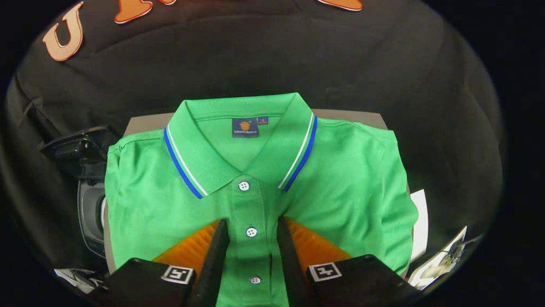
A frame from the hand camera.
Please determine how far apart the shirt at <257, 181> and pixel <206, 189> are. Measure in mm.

46 millimeters

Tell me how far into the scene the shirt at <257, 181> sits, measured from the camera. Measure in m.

0.148 meters

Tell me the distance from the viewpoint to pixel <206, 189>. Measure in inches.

5.6 inches

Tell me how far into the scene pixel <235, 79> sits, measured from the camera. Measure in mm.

543 millimeters

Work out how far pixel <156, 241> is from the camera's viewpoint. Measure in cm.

10.7 centimeters

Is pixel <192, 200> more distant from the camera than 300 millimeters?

no

